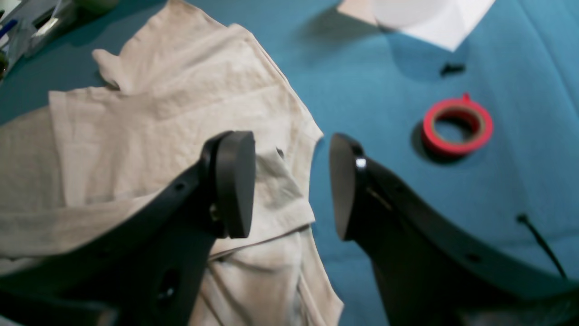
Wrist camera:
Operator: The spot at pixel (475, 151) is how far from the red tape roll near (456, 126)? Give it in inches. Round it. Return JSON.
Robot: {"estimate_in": 1}
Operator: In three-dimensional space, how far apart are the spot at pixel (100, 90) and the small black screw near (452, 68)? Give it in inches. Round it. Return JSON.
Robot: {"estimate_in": 17}
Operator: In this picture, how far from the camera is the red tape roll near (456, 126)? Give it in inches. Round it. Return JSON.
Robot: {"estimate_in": 9}
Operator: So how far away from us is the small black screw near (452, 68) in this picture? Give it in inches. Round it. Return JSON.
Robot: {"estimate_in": 9}
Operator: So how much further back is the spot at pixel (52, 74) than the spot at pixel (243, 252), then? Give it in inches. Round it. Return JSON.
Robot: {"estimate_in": 6}
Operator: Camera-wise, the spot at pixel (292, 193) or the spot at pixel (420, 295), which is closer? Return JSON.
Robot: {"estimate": "spot at pixel (420, 295)"}
